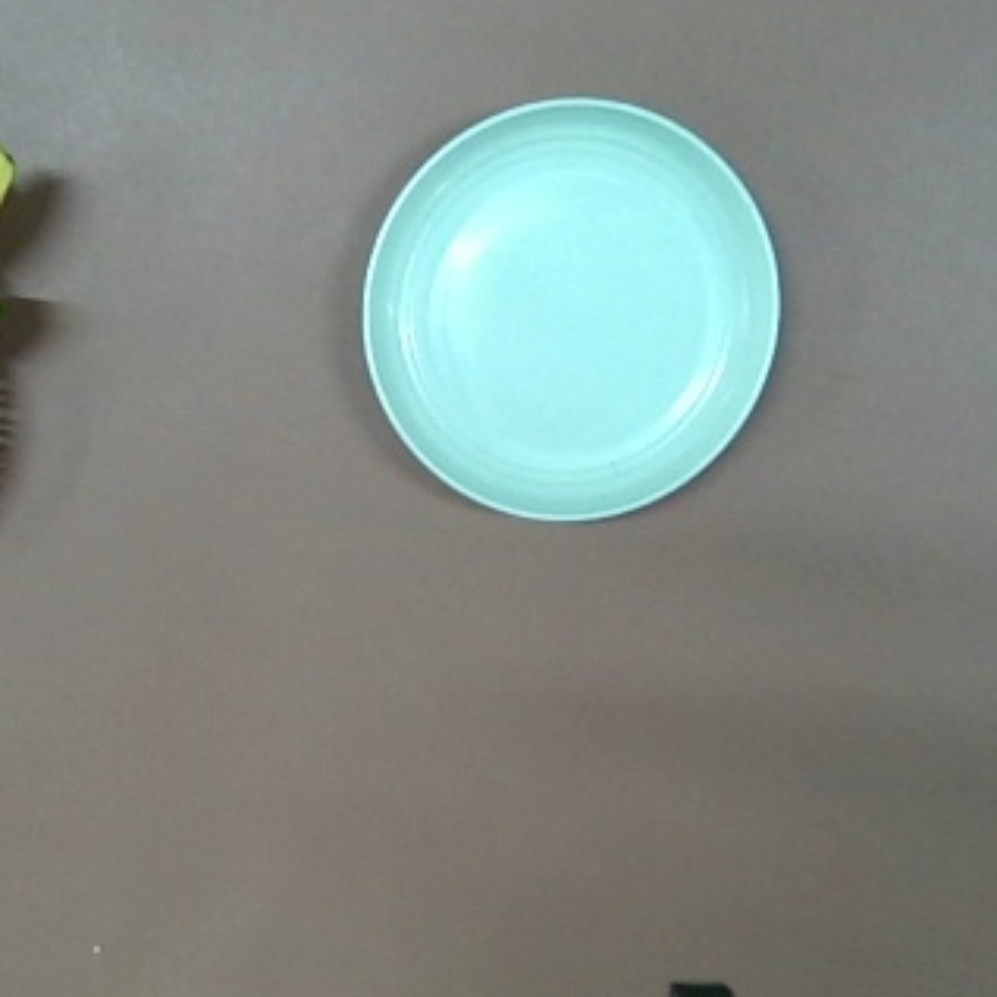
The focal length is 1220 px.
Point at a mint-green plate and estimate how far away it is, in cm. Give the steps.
Location: (575, 283)
Endpoints: (422, 460), (721, 160)
Span in pixels = sqrt((721 - 422)^2 + (460 - 160)^2) = 424 px
True span: about 19.8 cm
Depth = focal length * true span / span in pixels = 1220 * 19.8 / 424 = 57.0 cm
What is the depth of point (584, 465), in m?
0.62
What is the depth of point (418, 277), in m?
0.60
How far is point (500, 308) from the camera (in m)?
0.60
